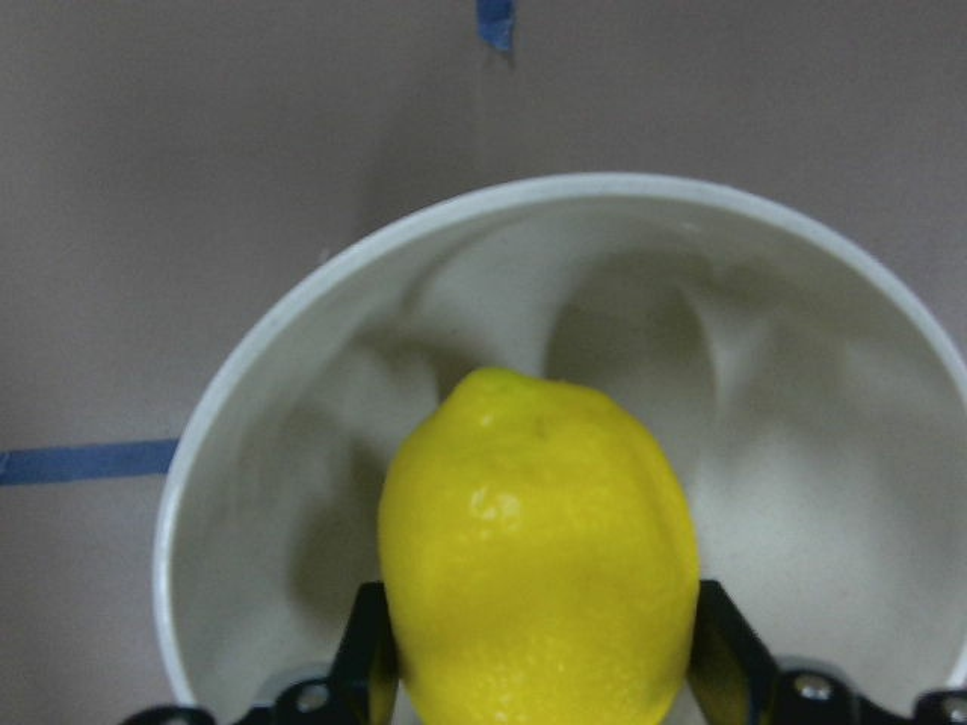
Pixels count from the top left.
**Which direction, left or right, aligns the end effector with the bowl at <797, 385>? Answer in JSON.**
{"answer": "right"}

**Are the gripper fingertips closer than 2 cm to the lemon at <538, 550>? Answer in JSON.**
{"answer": false}

